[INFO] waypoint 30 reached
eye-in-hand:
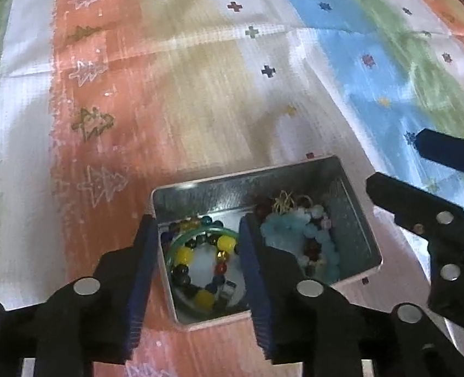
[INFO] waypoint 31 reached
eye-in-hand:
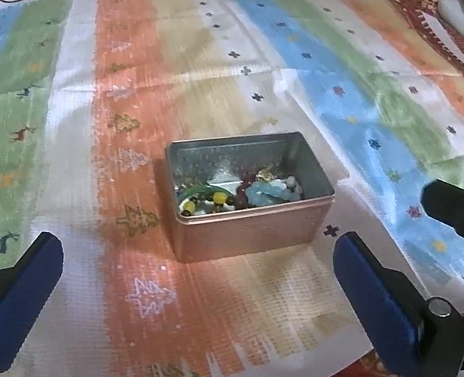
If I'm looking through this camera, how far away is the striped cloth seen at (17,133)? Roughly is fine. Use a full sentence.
In this image, the depth of the striped cloth seen at (17,133) is roughly 0.36 meters.
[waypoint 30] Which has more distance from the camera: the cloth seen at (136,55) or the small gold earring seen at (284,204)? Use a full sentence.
When the small gold earring seen at (284,204) and the cloth seen at (136,55) are compared by camera distance, the farther is the cloth.
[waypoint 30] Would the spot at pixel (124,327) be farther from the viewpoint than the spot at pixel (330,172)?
no
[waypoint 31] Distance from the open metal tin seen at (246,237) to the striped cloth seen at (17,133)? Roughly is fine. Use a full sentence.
The distance separating the striped cloth seen at (17,133) and the open metal tin seen at (246,237) is roughly 0.31 meters.
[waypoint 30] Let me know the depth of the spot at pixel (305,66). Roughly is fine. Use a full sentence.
Looking through the camera, the spot at pixel (305,66) is about 0.36 meters away.
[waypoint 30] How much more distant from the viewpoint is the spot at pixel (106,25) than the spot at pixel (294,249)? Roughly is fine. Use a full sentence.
Measured from the camera, the spot at pixel (106,25) sits behind the spot at pixel (294,249) by 0.08 meters.
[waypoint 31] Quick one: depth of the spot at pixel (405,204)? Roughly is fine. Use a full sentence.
The spot at pixel (405,204) is at a depth of 0.38 meters.
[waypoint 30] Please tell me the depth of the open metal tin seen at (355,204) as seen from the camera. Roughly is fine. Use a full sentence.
The camera is separated from the open metal tin seen at (355,204) by 0.23 meters.
